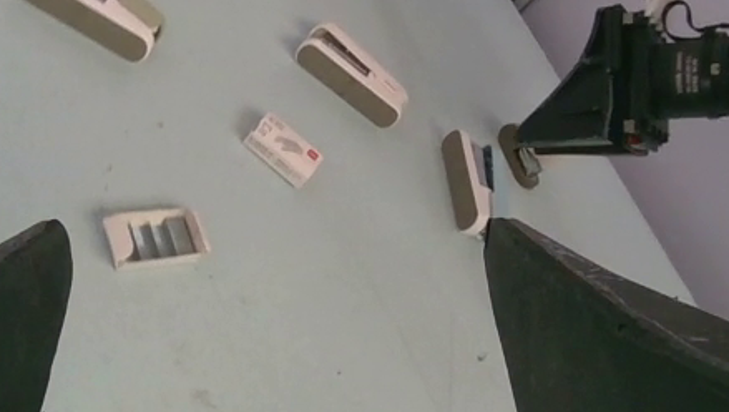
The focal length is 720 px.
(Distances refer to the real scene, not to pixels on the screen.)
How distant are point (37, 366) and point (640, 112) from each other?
0.48 metres

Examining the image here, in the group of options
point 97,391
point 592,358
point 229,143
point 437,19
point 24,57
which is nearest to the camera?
point 592,358

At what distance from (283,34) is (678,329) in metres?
0.56

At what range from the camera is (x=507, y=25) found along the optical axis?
900mm

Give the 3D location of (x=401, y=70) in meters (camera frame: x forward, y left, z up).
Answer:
(0.699, -0.034, 0.133)

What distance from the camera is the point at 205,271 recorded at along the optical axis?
0.44m

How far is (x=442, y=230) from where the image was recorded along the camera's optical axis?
612mm

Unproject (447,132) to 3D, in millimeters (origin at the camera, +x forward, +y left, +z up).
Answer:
(693, -77, 72)

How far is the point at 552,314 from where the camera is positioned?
4.71 inches

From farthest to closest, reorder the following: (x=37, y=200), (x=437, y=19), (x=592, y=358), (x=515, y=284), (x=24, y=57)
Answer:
(x=437, y=19)
(x=24, y=57)
(x=37, y=200)
(x=515, y=284)
(x=592, y=358)

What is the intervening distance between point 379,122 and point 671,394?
0.55 meters

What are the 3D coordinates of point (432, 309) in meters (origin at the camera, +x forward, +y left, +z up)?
(0.554, -0.049, -0.077)

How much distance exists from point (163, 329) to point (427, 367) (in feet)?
0.65

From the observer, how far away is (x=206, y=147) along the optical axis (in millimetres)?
496

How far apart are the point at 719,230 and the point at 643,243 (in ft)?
0.31

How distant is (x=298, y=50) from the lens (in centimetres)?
60.0

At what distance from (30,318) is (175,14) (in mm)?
468

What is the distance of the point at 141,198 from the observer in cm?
44.2

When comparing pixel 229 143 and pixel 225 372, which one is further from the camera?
pixel 229 143

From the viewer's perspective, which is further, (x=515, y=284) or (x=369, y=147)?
(x=369, y=147)

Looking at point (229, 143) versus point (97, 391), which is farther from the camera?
point (229, 143)

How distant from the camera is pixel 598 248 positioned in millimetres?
748

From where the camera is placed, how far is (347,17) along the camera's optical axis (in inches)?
27.22
